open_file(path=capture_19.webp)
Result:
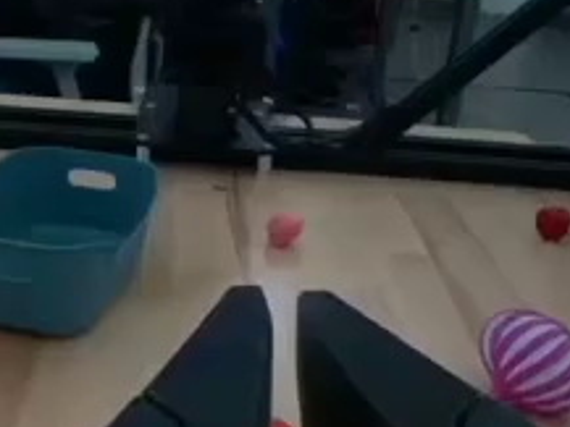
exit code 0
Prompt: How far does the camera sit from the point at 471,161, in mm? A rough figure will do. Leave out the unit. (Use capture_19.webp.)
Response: 820

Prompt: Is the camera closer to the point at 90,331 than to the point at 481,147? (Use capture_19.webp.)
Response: yes

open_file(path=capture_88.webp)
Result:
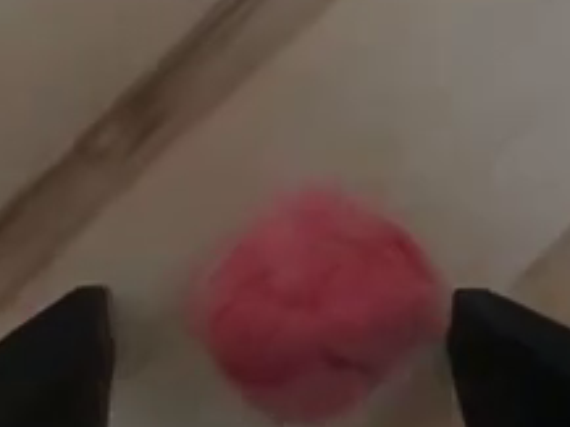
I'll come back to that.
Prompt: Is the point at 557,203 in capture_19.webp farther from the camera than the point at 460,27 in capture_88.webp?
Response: yes

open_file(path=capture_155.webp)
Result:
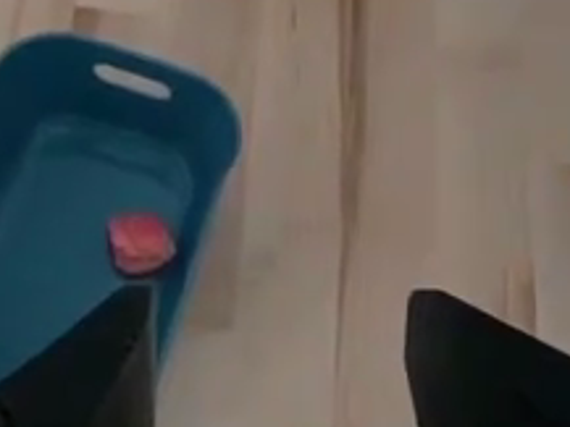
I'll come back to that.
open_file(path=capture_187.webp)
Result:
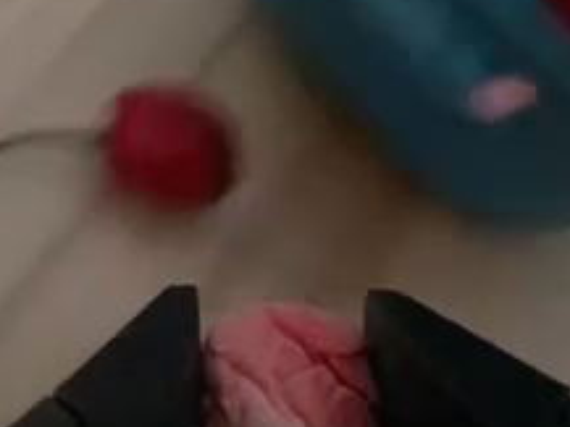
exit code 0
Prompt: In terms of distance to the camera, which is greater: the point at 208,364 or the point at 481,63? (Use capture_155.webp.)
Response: point at 481,63

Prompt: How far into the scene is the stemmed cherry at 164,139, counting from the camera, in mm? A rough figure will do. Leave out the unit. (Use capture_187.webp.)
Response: 139

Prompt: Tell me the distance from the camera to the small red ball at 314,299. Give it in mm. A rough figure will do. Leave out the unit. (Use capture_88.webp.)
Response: 108

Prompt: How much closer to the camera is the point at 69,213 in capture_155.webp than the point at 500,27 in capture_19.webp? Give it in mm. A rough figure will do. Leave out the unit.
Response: 383

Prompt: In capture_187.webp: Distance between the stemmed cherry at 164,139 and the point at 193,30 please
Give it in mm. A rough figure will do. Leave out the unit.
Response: 33

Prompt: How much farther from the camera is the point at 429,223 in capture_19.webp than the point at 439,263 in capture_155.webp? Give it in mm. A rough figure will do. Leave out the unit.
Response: 286

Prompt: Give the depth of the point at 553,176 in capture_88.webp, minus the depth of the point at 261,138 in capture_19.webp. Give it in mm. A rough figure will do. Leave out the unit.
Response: -655

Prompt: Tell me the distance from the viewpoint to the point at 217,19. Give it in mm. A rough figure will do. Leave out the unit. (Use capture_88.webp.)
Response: 104

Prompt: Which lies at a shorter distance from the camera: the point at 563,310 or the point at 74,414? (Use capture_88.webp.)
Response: point at 74,414

